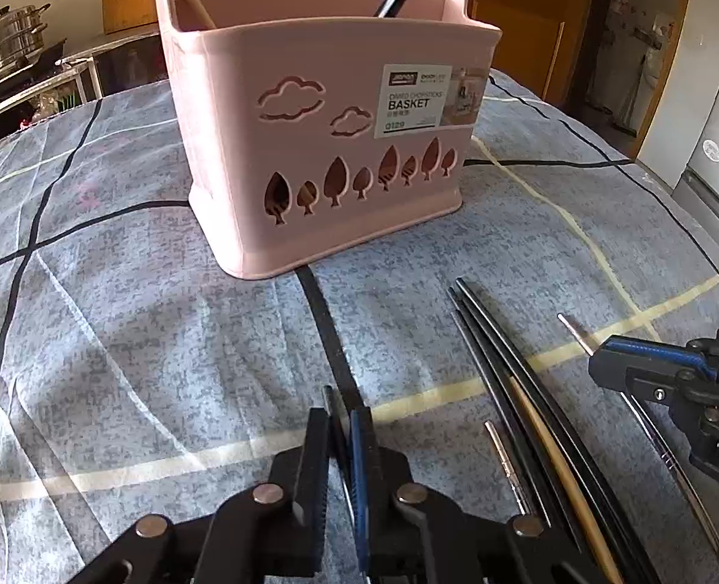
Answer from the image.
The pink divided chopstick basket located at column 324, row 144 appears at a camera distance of 6 in.
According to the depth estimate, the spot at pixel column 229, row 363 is 5 in from the camera.
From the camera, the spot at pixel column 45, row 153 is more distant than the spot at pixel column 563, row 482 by 6 in.
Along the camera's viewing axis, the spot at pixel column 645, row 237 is 9 in out.
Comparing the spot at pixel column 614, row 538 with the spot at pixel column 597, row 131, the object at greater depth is the spot at pixel column 597, row 131.
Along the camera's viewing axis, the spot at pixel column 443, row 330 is 6 in out.
